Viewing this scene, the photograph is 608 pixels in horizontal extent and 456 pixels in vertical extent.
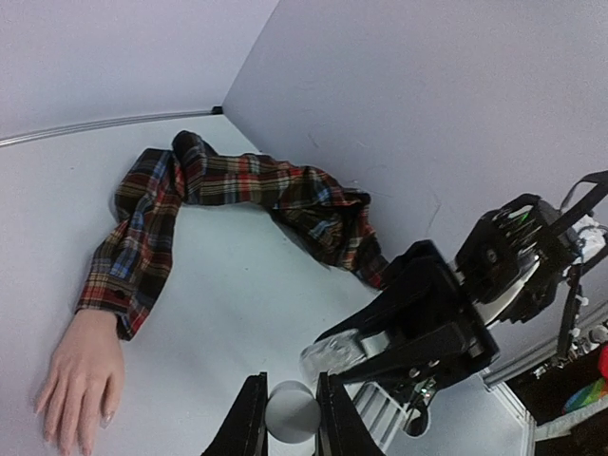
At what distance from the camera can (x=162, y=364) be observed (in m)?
0.364

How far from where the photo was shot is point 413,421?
1.563 ft

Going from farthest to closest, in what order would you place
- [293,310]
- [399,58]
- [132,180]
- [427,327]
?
[399,58] > [293,310] > [132,180] > [427,327]

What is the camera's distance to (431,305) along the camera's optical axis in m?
0.195

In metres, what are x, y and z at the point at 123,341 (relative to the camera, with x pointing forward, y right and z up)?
(0.355, -0.220, -0.153)

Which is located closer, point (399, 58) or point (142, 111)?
point (399, 58)

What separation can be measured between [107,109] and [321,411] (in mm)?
741

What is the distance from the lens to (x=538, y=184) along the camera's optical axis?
50.5 centimetres

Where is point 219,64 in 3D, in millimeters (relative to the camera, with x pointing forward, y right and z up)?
(754, -194, 407)

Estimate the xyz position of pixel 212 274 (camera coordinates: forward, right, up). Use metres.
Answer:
(0.502, -0.133, -0.084)

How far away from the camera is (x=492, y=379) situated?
0.636 m

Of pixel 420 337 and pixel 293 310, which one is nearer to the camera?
pixel 420 337

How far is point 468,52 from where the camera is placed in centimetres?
51.0

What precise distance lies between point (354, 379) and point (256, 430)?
12.3 cm

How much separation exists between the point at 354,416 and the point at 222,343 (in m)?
0.404

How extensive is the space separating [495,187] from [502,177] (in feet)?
0.084

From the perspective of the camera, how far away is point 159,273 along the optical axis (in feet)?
1.451

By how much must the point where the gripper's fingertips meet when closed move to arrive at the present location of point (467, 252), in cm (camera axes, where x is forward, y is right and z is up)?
(6.9, 9.6, 3.5)

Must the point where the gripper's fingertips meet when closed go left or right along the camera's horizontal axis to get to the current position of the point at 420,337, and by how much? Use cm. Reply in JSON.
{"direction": "right", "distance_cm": 7.3}

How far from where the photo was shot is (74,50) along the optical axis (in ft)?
1.444

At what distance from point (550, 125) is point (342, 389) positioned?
646mm

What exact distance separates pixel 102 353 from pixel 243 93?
2.440 feet

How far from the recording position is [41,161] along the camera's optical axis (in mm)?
444

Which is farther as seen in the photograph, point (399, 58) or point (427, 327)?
point (399, 58)

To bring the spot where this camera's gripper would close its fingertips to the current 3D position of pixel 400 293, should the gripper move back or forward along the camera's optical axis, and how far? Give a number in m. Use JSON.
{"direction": "forward", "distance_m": 0.097}

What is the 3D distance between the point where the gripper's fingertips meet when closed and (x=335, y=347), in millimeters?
73

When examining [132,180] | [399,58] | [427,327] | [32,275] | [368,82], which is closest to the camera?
[427,327]
